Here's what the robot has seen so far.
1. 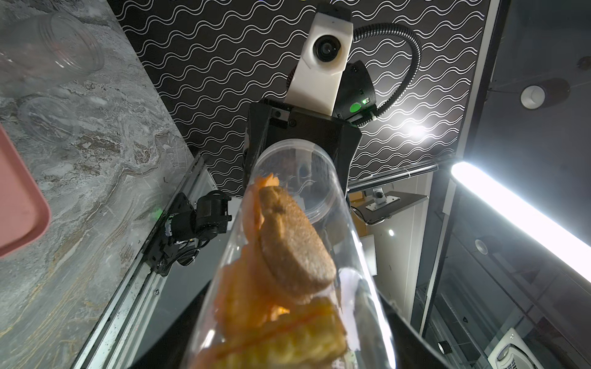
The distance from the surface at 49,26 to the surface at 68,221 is 23.7 centimetres.
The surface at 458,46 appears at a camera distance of 59.2 centimetres.
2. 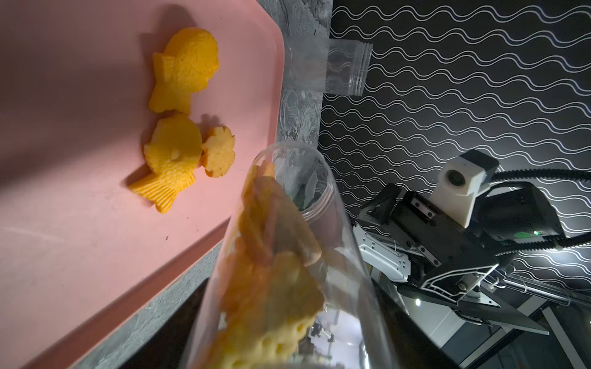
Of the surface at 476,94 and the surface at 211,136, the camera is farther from the surface at 476,94.
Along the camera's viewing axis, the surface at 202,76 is 13.9 centimetres out.
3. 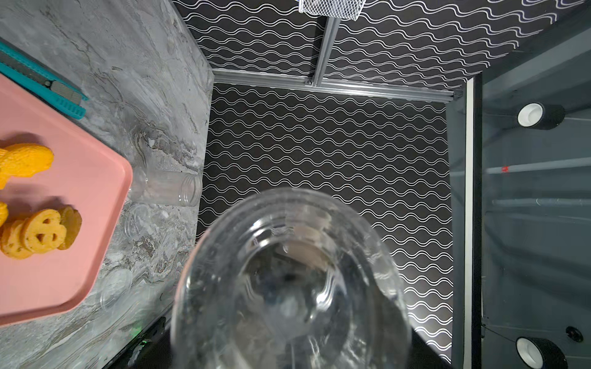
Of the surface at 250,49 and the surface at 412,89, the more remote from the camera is the surface at 412,89.
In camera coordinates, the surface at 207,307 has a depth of 7.1 centimetres.
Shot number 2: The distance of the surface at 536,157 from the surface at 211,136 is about 78.1 centimetres.
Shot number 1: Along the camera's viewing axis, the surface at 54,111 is 31.4 centimetres out.
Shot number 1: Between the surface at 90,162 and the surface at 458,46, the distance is 91.7 centimetres.
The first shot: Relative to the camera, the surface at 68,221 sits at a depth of 30.0 centimetres.
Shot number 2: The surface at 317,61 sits 28.8 centimetres from the camera.
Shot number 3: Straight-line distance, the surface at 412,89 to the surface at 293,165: 55.5 centimetres.
